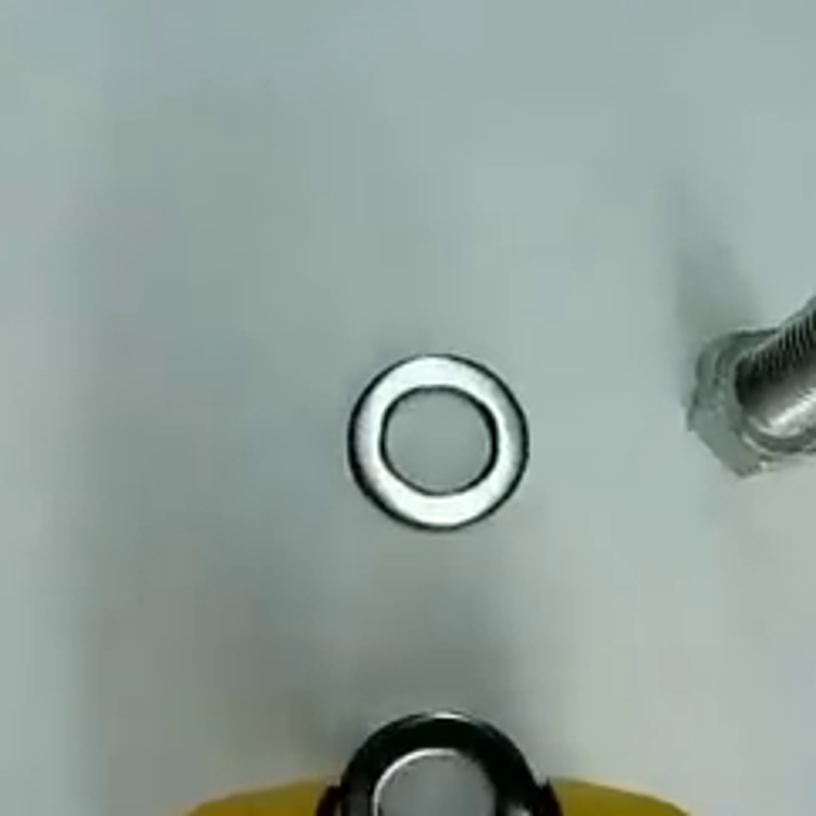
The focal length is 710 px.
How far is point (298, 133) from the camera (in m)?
0.160
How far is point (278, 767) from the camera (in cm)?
12.7
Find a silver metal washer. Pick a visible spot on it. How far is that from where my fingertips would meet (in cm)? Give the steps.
Where the fingertips would meet: at (471, 765), depth ≈ 12.8 cm
Silver metal washer: at (429, 510), depth ≈ 13.8 cm
Forward = object depth - fingertip depth = 13.8 - 12.8 = 1.0 cm
Right of the fingertips ≈ -0.8 cm
Down from the fingertips ≈ -4.8 cm
Distance = sqrt(forward^2 + right^2 + down^2) = sqrt(1.0^2 + (-0.8)^2 + (-4.8)^2) = 5.0 cm
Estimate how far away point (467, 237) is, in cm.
15.4
